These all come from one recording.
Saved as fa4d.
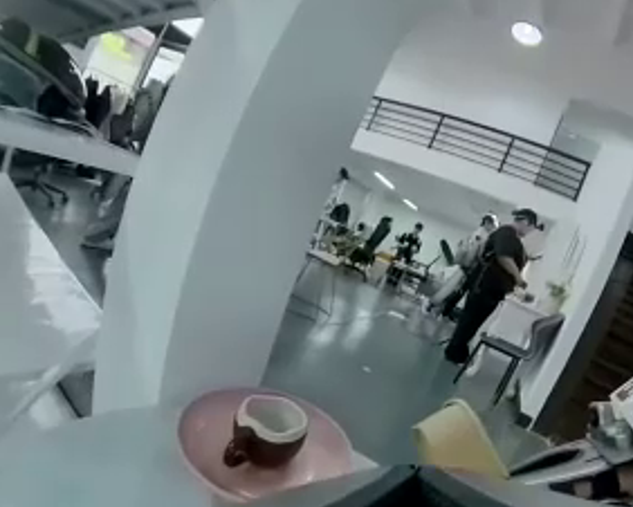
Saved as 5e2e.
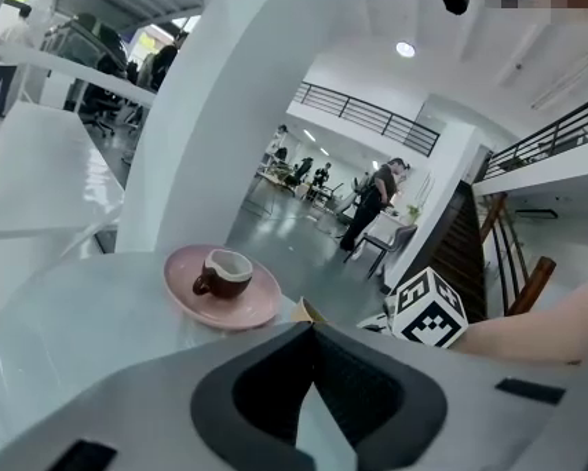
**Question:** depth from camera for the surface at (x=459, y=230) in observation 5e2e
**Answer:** 3.002 metres

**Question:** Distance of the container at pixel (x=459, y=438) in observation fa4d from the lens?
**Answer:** 0.235 metres

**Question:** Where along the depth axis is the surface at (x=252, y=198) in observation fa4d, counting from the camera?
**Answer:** 0.517 metres

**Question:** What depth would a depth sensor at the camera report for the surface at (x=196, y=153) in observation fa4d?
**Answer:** 0.490 metres

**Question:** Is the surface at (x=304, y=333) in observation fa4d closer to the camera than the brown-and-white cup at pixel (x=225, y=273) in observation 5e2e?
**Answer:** no

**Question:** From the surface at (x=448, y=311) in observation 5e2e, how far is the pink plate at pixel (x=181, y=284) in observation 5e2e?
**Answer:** 0.439 metres

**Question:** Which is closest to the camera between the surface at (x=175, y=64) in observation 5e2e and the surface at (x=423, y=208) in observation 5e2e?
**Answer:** the surface at (x=175, y=64) in observation 5e2e

